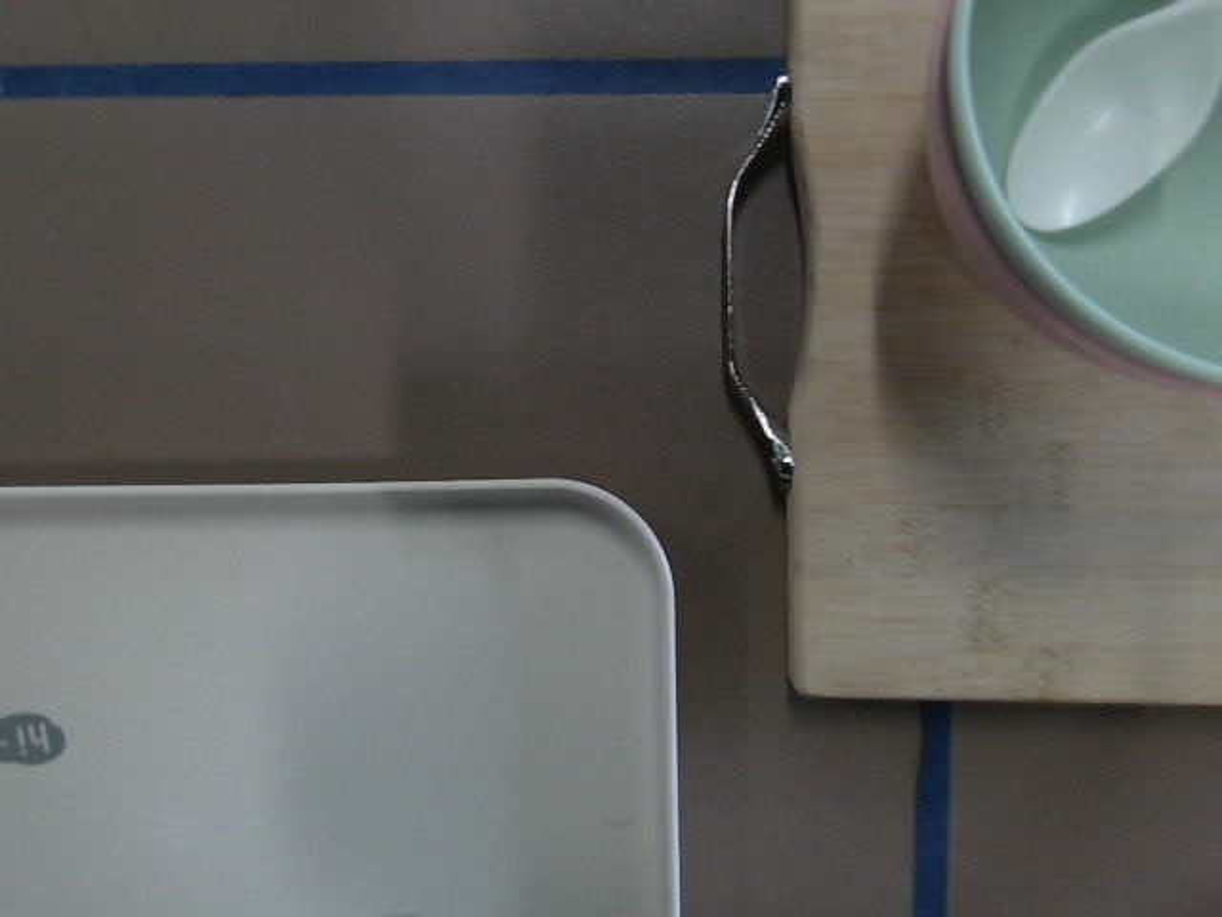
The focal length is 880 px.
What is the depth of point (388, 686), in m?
0.270
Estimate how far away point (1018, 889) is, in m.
0.257
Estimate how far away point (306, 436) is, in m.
0.272
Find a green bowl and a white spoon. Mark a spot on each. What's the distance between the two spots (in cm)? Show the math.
Green bowl: at (1131, 277), depth: about 21.5 cm
White spoon: at (1127, 106), depth: about 20.4 cm
Difference across the image: about 3.9 cm
Depth difference = 21.5 - 20.4 = 1.1 cm
Straight-line distance = sqrt(difference across the image^2 + depth difference^2) = sqrt(3.9^2 + 1.1^2) = 4.1 cm
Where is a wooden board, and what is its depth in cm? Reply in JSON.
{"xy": [1007, 501], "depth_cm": 24.2}
